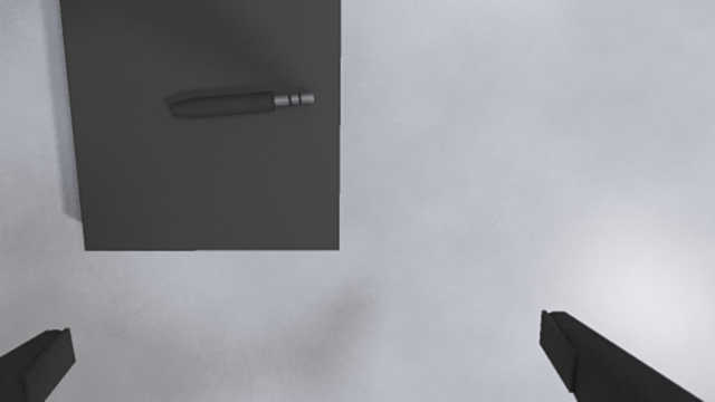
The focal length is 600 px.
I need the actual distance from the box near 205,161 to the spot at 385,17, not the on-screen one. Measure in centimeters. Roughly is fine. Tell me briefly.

That's roughly 9 cm.

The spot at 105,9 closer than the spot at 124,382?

yes

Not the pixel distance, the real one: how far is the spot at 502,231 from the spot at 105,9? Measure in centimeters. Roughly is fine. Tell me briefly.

roughly 17 cm

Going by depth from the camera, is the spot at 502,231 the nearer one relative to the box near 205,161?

no

